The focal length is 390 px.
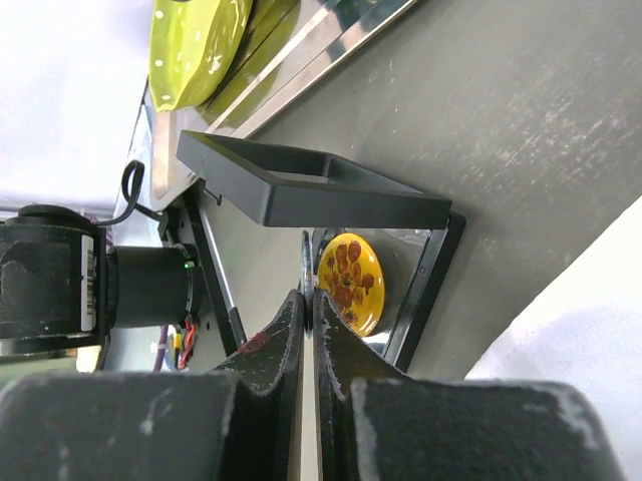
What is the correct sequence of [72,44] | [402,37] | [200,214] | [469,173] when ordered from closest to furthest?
[469,173] < [402,37] < [200,214] < [72,44]

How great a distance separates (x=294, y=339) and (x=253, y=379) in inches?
1.04

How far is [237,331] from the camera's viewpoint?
271mm

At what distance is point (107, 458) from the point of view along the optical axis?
2.9 cm

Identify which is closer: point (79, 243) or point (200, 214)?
point (79, 243)

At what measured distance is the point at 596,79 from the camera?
105mm

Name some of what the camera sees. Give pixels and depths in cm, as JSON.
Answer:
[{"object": "yellow brooch", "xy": [351, 280], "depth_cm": 15.8}]

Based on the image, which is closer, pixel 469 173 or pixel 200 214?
pixel 469 173

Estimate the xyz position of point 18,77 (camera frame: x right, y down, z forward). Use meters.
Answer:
(-0.343, -0.189, 0.441)

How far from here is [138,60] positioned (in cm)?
47.5

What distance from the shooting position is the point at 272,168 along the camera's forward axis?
0.150 metres

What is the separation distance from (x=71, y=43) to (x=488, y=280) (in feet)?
1.671

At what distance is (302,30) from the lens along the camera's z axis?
0.216 meters

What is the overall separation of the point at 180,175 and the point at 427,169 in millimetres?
252

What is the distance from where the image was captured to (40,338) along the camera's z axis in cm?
22.5

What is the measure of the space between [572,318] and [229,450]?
0.105 metres

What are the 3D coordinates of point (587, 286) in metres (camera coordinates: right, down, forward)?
(0.070, 0.011, 0.102)

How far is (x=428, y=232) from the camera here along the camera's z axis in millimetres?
137
